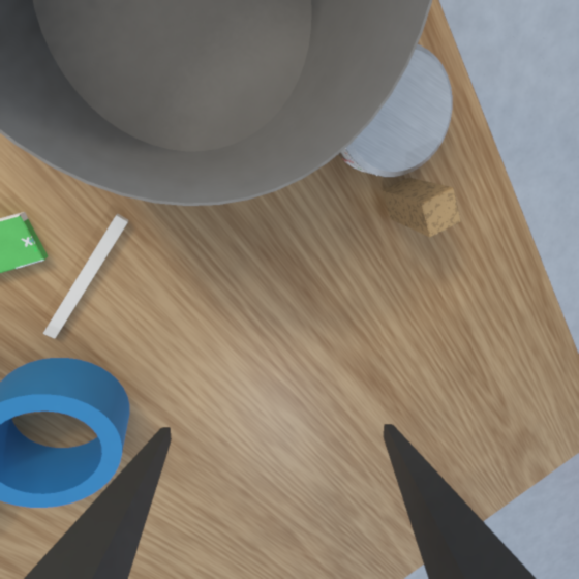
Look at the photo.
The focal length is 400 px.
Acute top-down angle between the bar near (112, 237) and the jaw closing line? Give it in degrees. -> 53
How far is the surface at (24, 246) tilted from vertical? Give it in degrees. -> 90
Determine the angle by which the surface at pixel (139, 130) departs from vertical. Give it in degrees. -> 90
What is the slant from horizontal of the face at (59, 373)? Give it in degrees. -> 90
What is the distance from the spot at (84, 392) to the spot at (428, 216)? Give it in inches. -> 11
